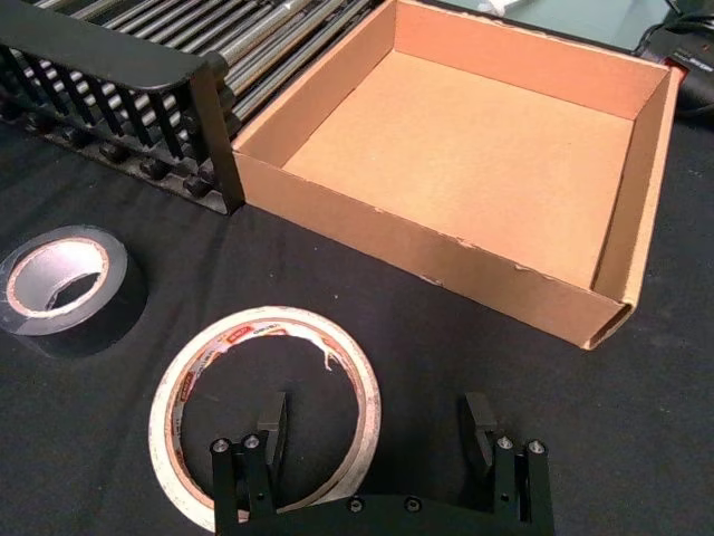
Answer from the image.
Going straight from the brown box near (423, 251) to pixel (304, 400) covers 0.09 metres.
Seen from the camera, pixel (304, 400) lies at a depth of 0.19 metres.
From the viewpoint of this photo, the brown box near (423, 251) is 0.21 metres away.
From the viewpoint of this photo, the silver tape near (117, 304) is 0.19 metres away.
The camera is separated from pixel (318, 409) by 0.18 metres.
